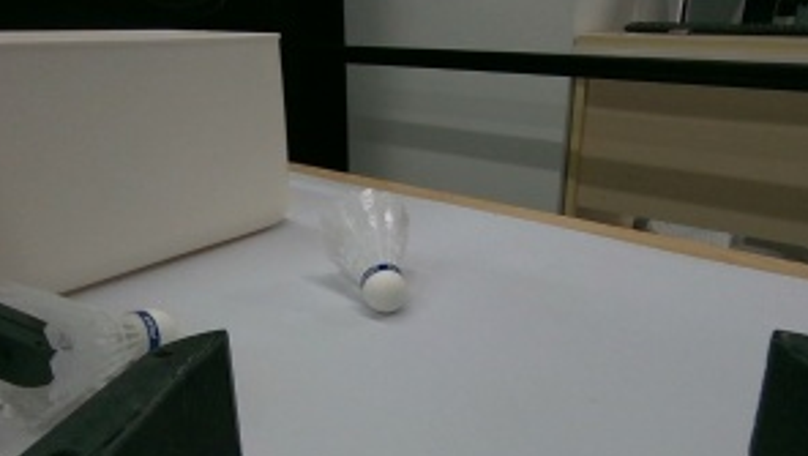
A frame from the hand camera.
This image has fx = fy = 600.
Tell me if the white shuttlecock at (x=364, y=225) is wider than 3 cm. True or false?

True

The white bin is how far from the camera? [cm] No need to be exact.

35 cm

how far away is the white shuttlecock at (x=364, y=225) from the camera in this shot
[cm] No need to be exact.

37 cm

